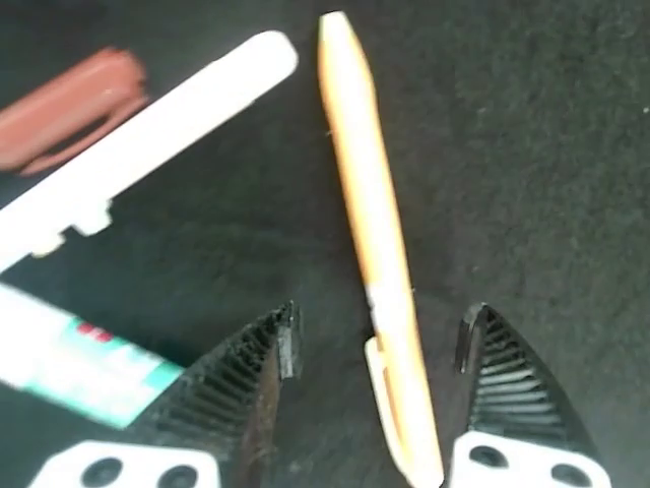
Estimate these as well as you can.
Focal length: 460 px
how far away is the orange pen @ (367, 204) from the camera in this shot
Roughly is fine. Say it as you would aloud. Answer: One hundred thirty-eight millimetres
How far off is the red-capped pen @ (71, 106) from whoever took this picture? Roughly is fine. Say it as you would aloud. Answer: One hundred thirty-seven millimetres
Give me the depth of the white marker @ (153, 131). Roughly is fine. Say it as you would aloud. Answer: One hundred forty millimetres
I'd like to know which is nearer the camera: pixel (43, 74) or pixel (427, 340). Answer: Pixel (43, 74)
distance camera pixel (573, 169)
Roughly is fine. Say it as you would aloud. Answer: One hundred forty-seven millimetres
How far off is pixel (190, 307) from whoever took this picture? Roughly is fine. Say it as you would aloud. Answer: One hundred fifty-six millimetres
